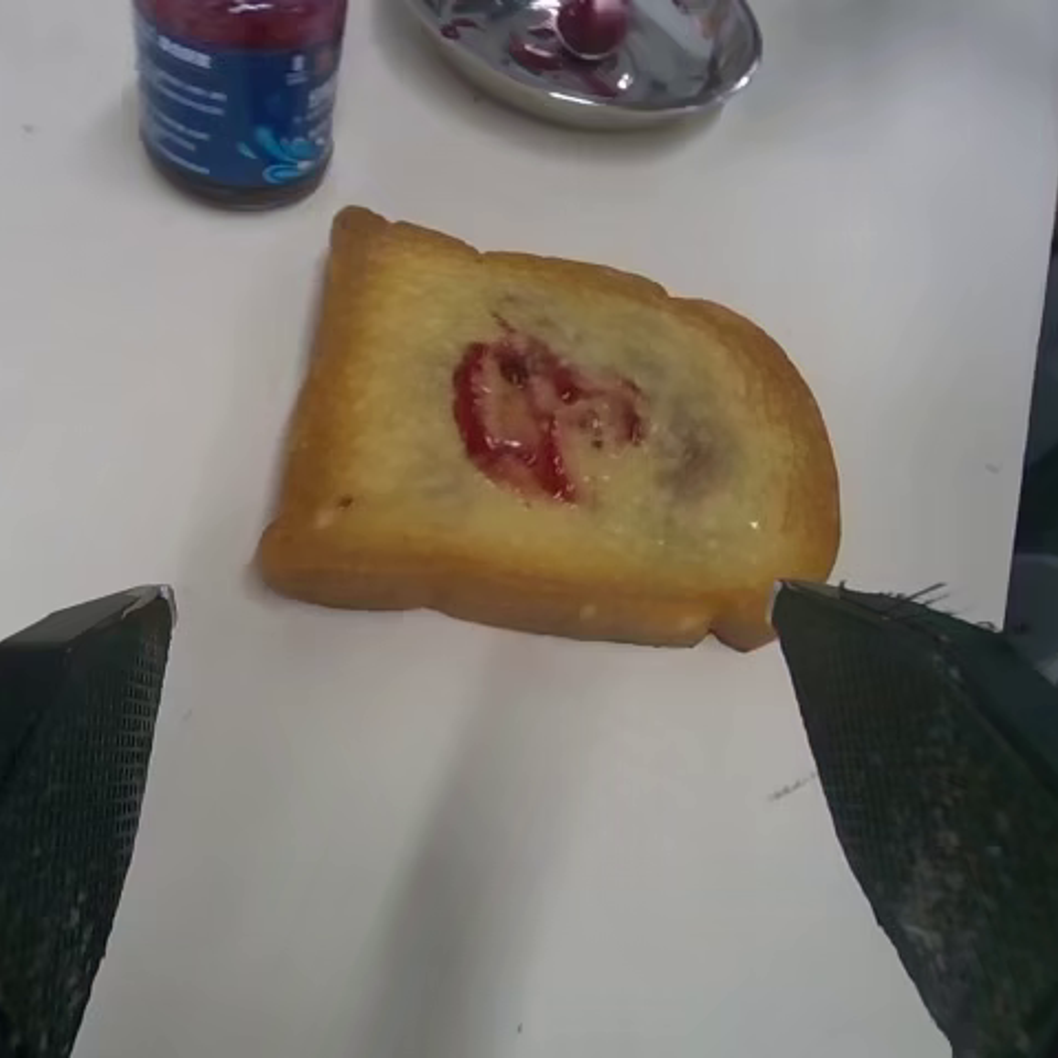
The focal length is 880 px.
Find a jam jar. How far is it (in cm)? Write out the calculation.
Position in the image: (234, 71)
Edges: (142, 103), (333, 103)
Size in the image = 333 - 142 = 191 px
Physical size ~ 5.3 cm
Depth = focal length * physical size / size in the image = 880 * 5.3 / 191 = 24.4 cm
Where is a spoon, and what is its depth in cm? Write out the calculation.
Position in the image: (607, 31)
Edges: (556, 30), (627, 30)
Size in the image = 627 - 556 = 71 px
Physical size ~ 2.7 cm
Depth = focal length * physical size / size in the image = 880 * 2.7 / 71 = 33.5 cm
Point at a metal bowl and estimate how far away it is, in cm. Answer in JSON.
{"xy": [691, 54], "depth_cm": 33.5}
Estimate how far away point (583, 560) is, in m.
0.19
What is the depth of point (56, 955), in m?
0.07
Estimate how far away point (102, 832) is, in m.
0.08
